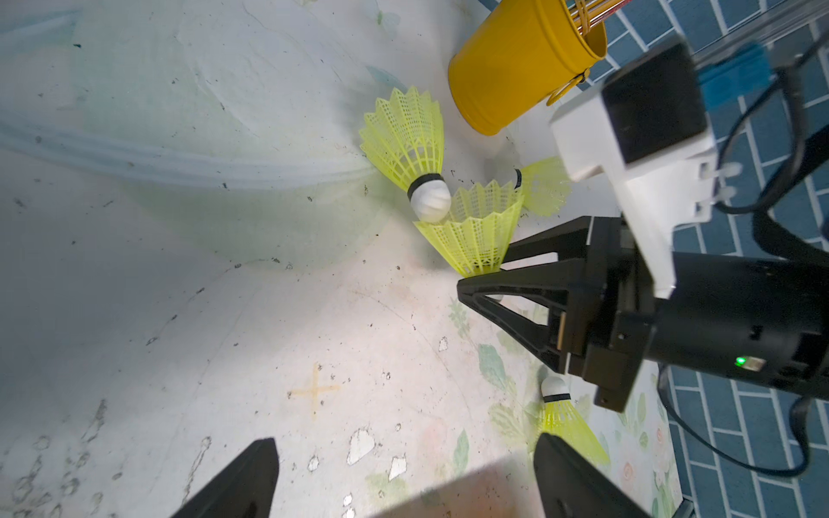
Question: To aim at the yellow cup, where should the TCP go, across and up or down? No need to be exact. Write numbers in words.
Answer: Right: one hundred five millimetres / up: one hundred thirty-three millimetres.

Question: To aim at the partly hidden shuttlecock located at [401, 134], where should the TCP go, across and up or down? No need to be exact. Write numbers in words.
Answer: Left: three millimetres / up: seventy-nine millimetres.

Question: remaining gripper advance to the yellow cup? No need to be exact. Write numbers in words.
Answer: Two hundred forty-six millimetres.

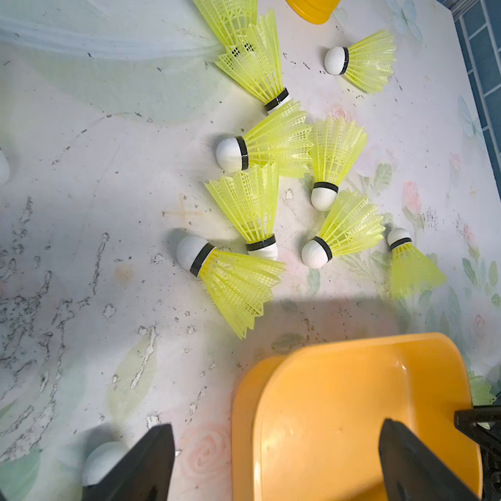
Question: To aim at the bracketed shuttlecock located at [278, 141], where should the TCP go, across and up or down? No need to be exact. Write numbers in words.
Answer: Right: one millimetre / up: sixty-eight millimetres.

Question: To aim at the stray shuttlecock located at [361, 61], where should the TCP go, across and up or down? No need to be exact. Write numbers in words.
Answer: Right: one hundred four millimetres / up: one hundred forty-two millimetres.

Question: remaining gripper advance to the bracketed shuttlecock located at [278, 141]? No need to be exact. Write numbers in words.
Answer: Two hundred one millimetres.

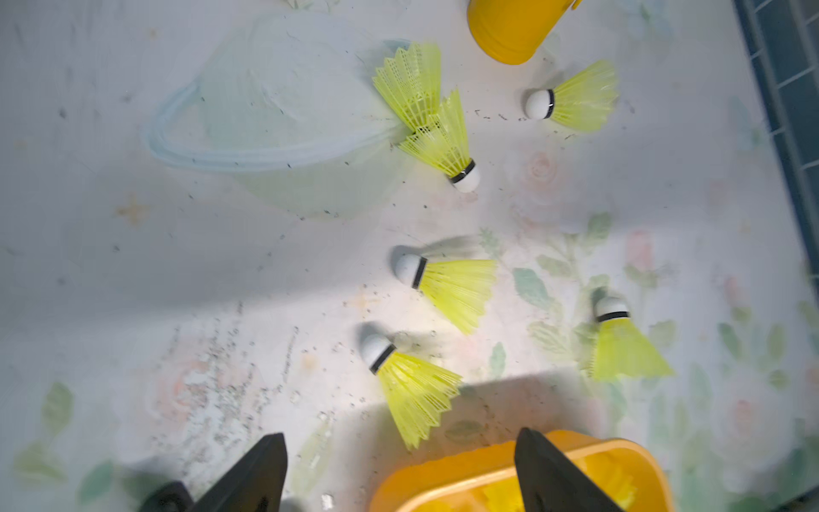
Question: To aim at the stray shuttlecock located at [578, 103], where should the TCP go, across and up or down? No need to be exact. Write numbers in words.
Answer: Right: one hundred eighty-seven millimetres / up: ninety-nine millimetres.

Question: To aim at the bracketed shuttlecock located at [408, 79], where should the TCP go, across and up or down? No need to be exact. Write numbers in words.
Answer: Right: six millimetres / up: one hundred fifteen millimetres.

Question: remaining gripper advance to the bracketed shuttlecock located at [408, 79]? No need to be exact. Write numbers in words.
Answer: Two hundred twenty-six millimetres.

